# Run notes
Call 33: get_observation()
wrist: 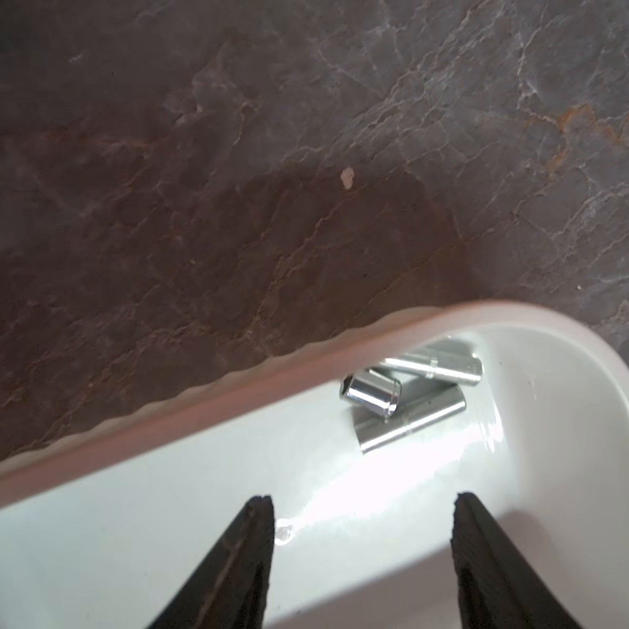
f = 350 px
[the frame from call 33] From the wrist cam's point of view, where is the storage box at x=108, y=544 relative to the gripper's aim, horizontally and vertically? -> Roughly 4.0 inches left and 2.1 inches down.
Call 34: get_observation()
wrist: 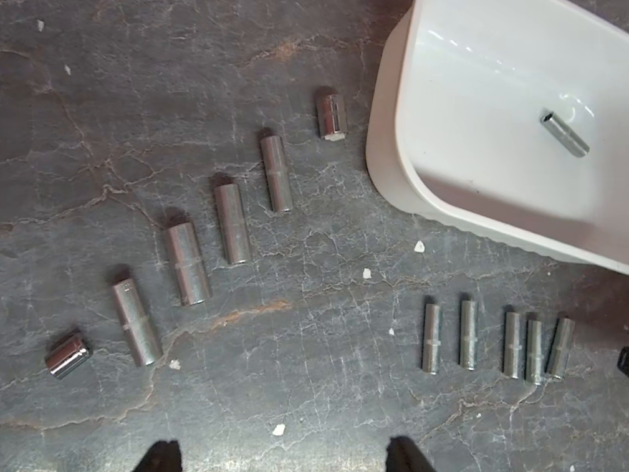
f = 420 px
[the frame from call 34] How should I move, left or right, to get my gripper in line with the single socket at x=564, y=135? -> Hmm, right.
